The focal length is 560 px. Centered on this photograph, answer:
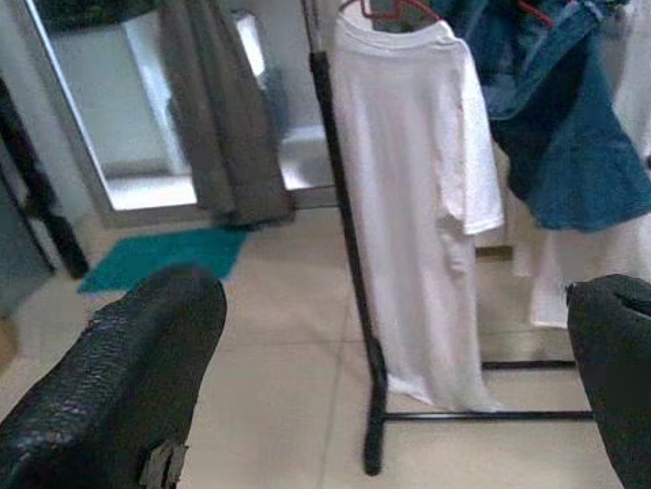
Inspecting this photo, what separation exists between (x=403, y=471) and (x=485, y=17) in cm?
78.3

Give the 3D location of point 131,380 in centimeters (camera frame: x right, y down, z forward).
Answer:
(-2.3, 1.6, 6.7)

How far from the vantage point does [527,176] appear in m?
0.82

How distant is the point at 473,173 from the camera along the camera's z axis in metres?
0.71

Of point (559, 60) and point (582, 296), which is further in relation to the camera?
point (559, 60)

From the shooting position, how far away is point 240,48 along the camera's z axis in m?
1.58

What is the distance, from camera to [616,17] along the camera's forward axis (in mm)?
660

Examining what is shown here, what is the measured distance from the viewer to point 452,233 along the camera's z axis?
81.4 cm

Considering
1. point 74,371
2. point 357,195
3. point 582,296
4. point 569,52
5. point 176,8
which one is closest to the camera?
point 74,371

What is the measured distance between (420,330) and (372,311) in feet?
0.40

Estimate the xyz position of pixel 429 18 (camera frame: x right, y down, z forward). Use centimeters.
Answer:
(14.1, -30.6, 74.8)

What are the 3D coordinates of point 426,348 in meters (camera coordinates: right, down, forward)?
(0.196, 0.199, 1.055)

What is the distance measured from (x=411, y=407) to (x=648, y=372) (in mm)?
1127

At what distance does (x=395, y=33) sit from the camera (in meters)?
0.80

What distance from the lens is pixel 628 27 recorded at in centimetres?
66.8

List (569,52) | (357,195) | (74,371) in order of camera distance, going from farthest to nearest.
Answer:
(357,195)
(569,52)
(74,371)

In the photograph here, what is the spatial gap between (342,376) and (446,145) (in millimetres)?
678

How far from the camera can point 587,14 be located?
63.2cm

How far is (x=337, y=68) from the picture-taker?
2.933ft

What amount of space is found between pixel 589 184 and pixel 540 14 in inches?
9.28

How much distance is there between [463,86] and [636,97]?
22.3cm

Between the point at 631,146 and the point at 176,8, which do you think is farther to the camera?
the point at 176,8

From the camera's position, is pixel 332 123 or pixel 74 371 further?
pixel 332 123
